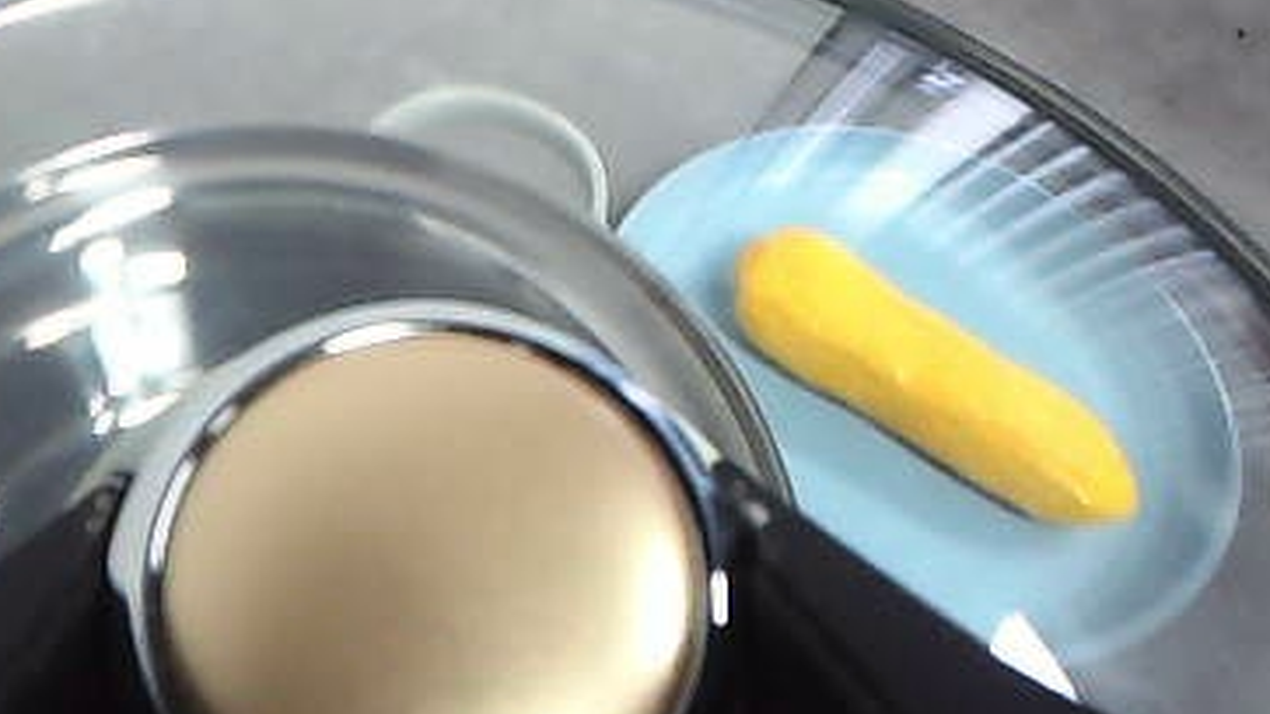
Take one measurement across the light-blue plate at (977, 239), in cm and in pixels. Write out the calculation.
True size ≈ 19.8 cm
Edge pixels: (803, 127), (1143, 636)
Apparent size = √((1143 − 803)² + (636 − 127)²) = 612 px
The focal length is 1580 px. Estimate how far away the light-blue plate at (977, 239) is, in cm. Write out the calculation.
Distance from the camera = focal length × true size ÷ apparent size = 1580 × 19.8 ÷ 612 = 51.1 cm
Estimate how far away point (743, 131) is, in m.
0.571
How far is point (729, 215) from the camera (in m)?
0.549
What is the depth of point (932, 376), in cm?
48.3
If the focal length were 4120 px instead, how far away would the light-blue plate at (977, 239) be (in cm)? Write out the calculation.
Distance from the camera = focal length × true size ÷ apparent size = 4120 × 19.8 ÷ 612 = 133.3 cm
